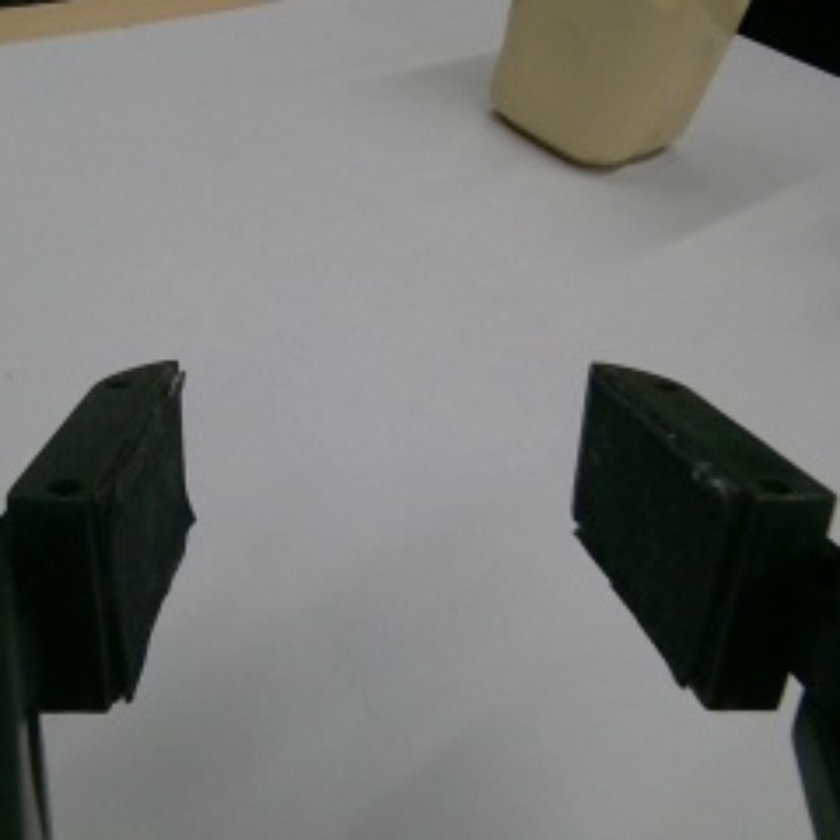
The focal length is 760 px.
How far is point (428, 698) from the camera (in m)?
0.171
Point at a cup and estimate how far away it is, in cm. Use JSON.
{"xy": [610, 71], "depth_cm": 32.8}
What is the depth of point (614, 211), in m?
0.337
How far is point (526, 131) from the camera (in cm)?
37.4
